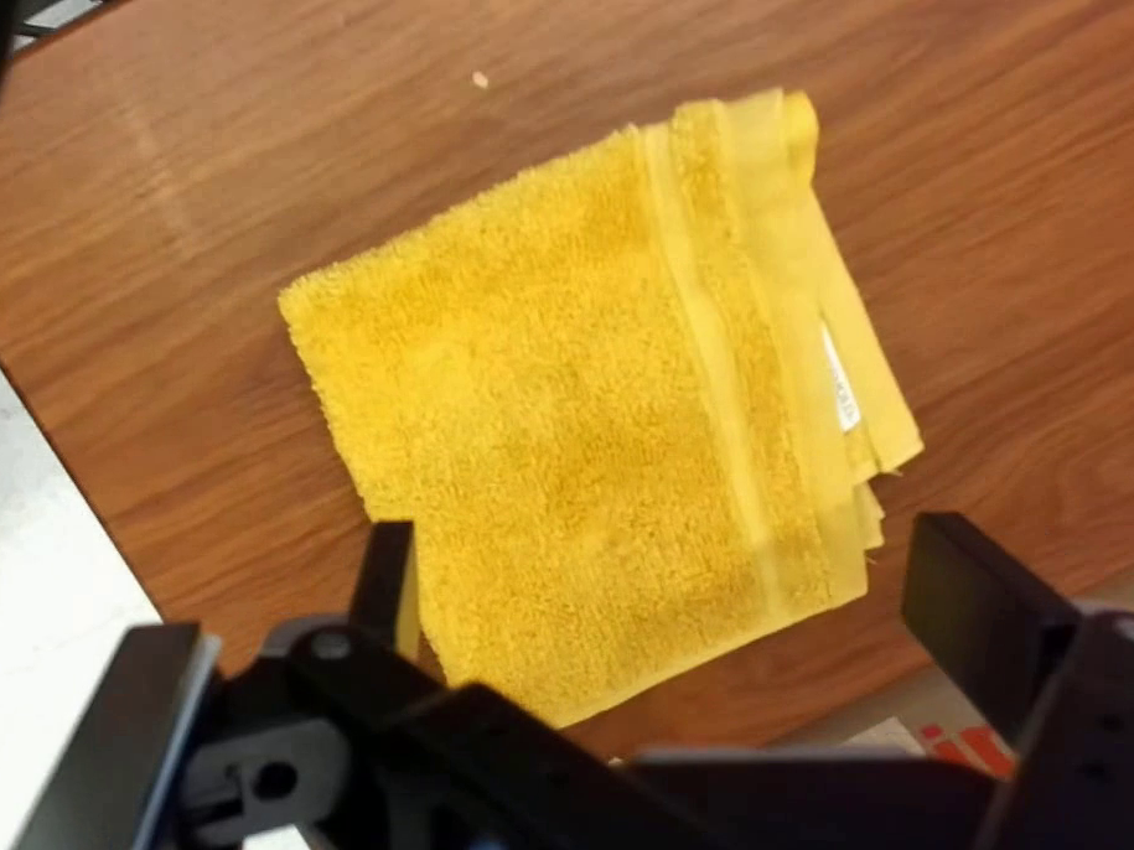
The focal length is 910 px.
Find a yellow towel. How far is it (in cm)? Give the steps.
Pixel: (567, 354)
Endpoints: (526, 171), (737, 644)
Size in pixels = √((737 − 526)² + (644 − 171)²) = 518 px
True size ≈ 17.9 cm
Distance from the camera = focal length × true size / size in pixels = 910 × 17.9 / 518 = 31.4 cm
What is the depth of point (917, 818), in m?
0.085
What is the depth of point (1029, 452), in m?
0.335
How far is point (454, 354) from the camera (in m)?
0.306
